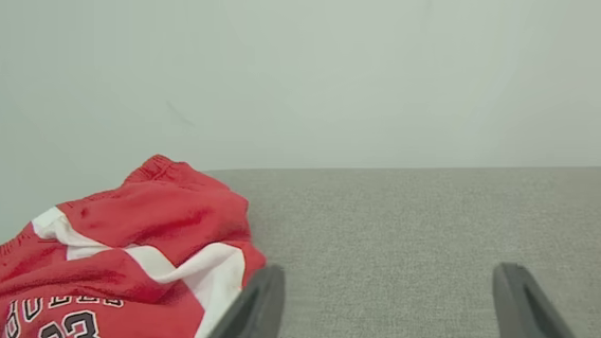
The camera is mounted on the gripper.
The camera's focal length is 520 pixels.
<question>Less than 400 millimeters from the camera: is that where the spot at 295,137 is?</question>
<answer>no</answer>
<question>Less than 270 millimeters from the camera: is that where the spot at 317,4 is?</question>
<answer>no</answer>
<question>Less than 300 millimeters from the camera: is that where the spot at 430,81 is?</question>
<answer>no</answer>
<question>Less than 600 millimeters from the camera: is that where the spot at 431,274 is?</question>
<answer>yes</answer>
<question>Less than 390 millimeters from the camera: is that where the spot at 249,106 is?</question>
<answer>no</answer>
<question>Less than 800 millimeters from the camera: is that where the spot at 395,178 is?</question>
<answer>yes</answer>
